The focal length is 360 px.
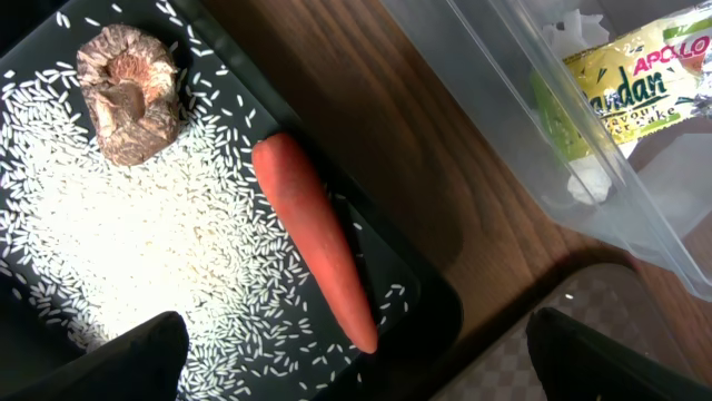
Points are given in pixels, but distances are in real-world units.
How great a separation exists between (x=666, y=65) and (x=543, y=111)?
84 millimetres

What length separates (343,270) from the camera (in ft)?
0.659

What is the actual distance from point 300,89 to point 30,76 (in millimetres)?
132

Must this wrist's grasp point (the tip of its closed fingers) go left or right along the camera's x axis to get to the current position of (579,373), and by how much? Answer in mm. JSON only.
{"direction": "right", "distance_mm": 48}

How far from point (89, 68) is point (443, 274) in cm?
22.3

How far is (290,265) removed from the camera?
0.214 metres

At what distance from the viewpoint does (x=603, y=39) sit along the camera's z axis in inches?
8.51

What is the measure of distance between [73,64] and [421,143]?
0.617ft

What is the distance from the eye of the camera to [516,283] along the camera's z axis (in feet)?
0.819

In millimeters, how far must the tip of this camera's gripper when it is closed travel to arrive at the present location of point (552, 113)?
117

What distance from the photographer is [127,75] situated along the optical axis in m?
0.174

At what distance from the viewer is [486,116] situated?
0.671 feet

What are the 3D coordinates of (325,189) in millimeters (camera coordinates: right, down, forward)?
(-19, -6, 210)

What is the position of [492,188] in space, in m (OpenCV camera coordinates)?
(0.087, -0.008, 0.235)

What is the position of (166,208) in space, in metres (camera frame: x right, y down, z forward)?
(-0.105, 0.004, 0.197)

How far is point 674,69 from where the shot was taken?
175 millimetres

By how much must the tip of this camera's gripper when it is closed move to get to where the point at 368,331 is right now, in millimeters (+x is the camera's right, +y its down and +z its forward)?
(7, 44, 119)

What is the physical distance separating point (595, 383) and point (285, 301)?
6.82 inches

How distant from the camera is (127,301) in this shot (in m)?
0.202

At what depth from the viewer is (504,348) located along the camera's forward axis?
0.831 ft

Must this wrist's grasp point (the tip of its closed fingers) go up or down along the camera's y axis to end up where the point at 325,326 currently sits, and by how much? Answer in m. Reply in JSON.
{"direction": "down", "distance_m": 0.044}

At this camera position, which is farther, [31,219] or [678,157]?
[678,157]

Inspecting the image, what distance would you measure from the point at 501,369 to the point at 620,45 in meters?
0.214

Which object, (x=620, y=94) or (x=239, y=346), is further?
(x=239, y=346)

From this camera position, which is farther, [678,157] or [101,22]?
[678,157]
